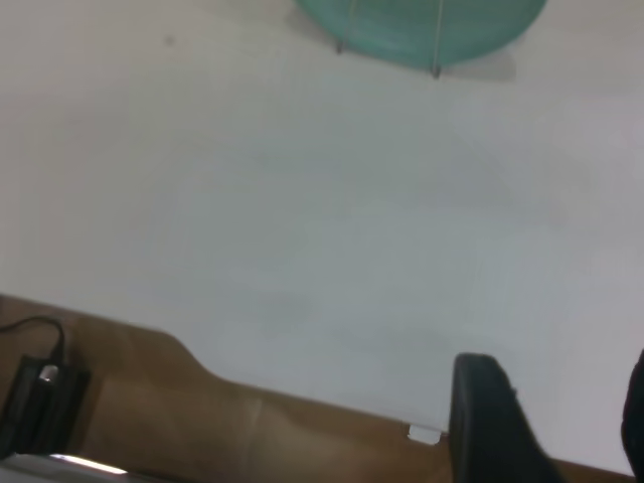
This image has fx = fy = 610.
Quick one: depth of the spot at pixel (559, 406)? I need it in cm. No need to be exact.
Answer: Somewhere near 44 centimeters.
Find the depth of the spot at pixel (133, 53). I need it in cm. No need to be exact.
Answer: The spot at pixel (133, 53) sits about 53 centimeters away.
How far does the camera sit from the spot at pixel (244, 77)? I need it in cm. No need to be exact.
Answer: Roughly 52 centimeters from the viewpoint.
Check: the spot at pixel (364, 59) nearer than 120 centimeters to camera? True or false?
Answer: True
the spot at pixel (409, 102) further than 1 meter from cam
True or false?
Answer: False
